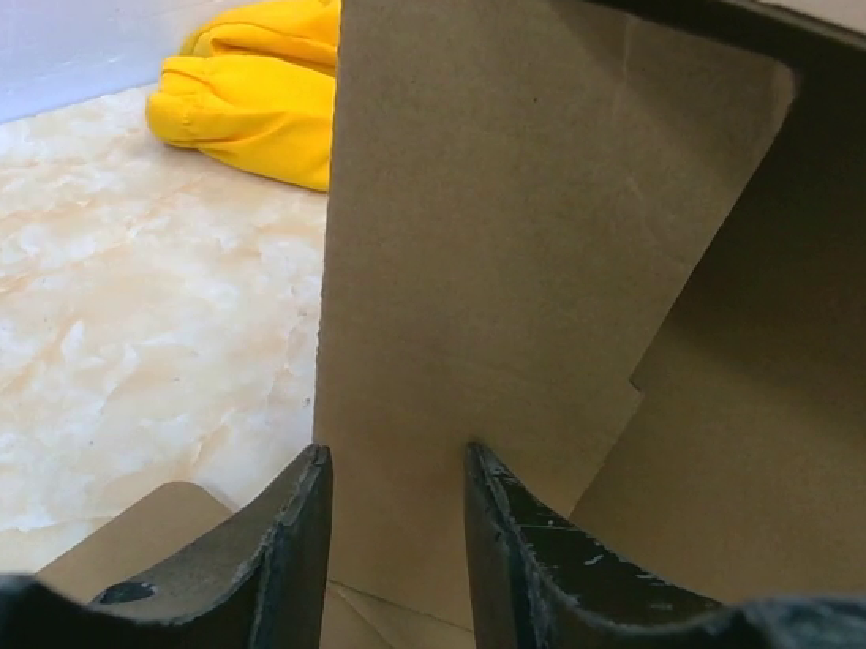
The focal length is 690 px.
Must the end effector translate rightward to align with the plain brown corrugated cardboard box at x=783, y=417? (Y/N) Y
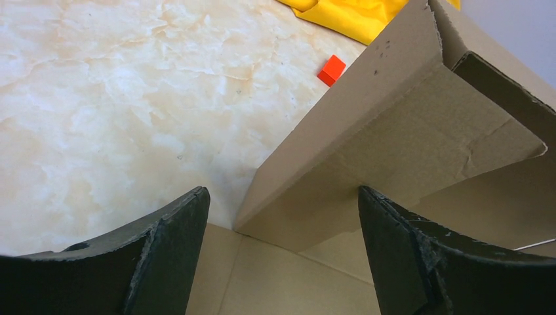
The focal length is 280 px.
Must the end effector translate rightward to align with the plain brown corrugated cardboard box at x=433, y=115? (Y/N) Y
